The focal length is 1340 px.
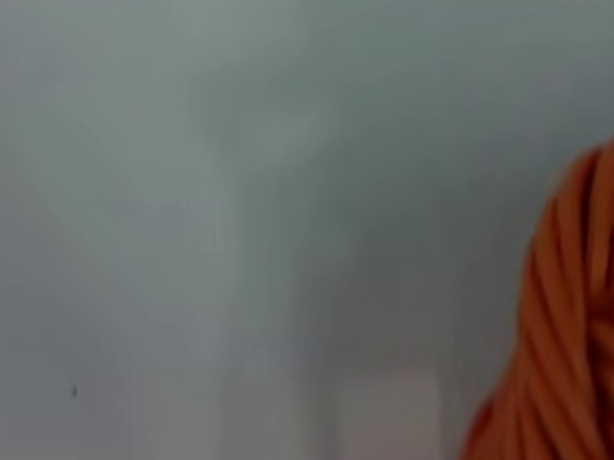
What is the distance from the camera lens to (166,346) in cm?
24.2

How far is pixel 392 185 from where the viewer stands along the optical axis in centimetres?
26.4

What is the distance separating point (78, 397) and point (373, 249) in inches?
2.50

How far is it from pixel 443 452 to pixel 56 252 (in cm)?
8.2

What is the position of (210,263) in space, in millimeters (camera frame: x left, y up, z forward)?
(18, -6, 248)

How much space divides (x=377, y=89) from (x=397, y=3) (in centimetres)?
2.0

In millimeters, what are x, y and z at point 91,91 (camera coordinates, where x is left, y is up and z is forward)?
(40, 26, 249)

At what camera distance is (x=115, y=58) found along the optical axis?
0.25m

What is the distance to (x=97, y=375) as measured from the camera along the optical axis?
0.778ft

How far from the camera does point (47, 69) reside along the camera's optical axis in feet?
0.81

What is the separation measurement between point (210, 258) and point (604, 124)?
92 millimetres

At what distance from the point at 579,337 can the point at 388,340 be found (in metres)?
0.09

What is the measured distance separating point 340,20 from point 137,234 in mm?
62

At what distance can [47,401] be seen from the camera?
23.3 cm

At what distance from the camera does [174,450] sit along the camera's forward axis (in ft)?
0.78

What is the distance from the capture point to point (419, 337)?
0.26 metres

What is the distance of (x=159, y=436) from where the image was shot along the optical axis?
0.24 metres

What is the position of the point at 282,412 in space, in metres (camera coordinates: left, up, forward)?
(0.004, -0.033, 0.246)
